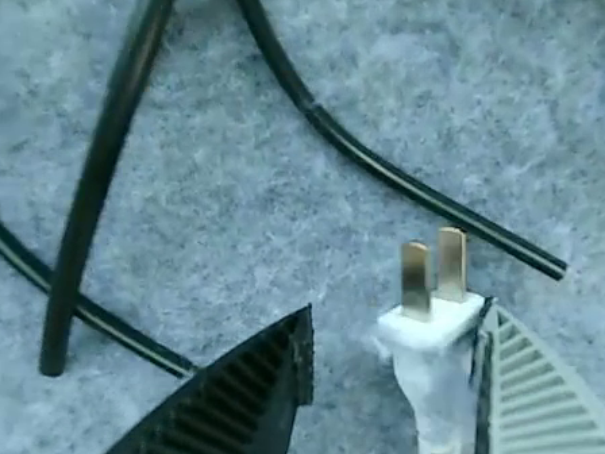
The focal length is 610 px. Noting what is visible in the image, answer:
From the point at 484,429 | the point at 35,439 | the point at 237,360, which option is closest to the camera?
the point at 484,429

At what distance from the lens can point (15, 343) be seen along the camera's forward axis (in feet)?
0.442

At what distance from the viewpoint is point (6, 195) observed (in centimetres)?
12.7

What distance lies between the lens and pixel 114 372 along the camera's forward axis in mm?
134

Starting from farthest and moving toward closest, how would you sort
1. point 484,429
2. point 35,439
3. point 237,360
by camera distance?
1. point 35,439
2. point 237,360
3. point 484,429

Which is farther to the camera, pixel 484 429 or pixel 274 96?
pixel 274 96

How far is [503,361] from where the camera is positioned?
0.100 m

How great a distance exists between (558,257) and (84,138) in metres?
0.096

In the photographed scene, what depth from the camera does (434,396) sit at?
110mm

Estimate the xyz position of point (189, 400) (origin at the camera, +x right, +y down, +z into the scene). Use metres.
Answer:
(-0.018, 0.028, 0.101)

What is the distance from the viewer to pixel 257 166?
0.120m

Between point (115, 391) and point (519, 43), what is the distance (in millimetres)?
108

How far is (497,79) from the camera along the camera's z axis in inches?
4.37

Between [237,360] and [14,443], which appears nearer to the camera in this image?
[237,360]

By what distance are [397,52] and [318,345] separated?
0.199 feet

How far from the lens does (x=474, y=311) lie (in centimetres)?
11.7

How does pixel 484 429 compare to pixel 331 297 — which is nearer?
pixel 484 429

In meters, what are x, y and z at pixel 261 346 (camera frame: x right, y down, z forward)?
(-0.008, 0.023, 0.116)

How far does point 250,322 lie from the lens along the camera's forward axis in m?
0.128

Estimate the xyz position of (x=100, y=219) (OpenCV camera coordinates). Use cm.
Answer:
(-4.0, -0.1, 12.6)

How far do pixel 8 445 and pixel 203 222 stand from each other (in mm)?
70

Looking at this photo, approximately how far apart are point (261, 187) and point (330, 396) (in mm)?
47

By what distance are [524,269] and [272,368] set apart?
0.053 m
